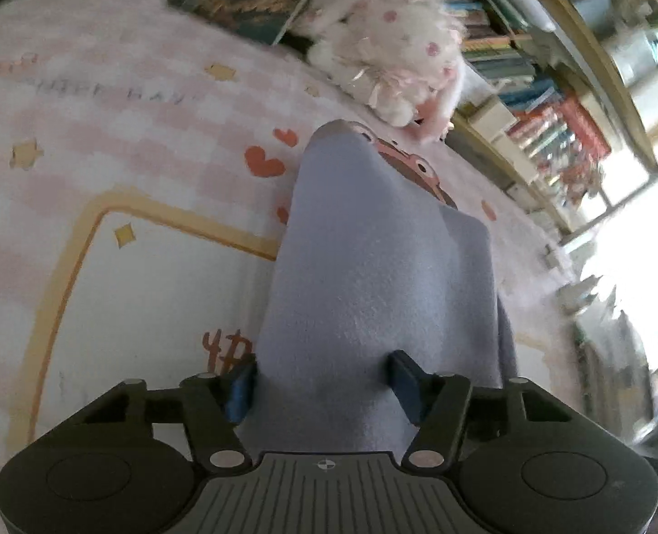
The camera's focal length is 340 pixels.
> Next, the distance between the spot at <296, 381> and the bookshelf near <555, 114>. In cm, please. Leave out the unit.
67.8
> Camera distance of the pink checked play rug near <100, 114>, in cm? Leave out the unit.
18.6
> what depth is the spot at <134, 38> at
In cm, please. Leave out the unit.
24.2
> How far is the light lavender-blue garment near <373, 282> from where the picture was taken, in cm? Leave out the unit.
15.7
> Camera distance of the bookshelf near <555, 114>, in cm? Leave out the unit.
50.0
